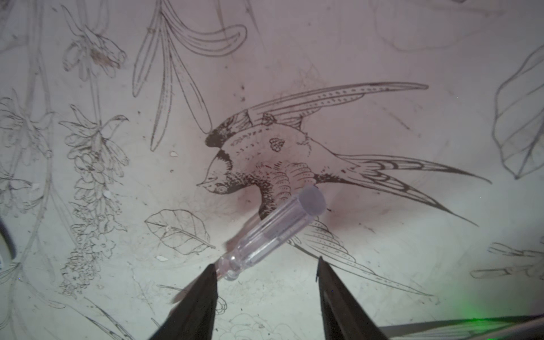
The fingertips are 0.027 m off the work surface.
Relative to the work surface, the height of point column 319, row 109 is 0.000 m.
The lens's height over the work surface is 0.101 m.
